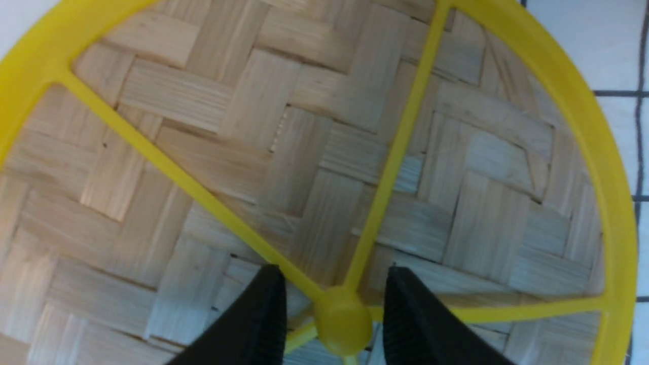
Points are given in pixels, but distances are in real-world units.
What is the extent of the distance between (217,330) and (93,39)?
0.09 meters

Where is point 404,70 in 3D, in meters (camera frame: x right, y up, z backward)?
(0.022, 0.033, -0.130)

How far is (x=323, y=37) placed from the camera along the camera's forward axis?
127 millimetres

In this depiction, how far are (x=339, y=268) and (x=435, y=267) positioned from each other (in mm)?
27

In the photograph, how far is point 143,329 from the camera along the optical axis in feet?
0.39

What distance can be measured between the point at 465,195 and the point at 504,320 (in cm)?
3.8

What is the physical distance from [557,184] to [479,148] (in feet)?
0.10

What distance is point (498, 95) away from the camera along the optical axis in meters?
0.14

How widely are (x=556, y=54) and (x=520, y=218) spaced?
55mm

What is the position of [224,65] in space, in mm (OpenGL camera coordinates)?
(-28, 33, -124)

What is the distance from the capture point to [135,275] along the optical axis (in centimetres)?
11.8

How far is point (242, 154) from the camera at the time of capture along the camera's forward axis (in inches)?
4.73

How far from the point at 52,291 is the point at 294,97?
0.265ft

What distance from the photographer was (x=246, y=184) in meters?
0.12

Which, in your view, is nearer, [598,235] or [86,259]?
[86,259]

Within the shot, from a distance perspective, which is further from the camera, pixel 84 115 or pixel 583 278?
pixel 583 278

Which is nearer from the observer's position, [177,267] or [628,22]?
[177,267]

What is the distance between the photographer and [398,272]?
4.39 inches

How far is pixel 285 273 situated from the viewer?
116mm

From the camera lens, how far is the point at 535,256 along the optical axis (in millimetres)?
138

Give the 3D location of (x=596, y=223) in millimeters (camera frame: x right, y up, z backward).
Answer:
(87, -11, -148)
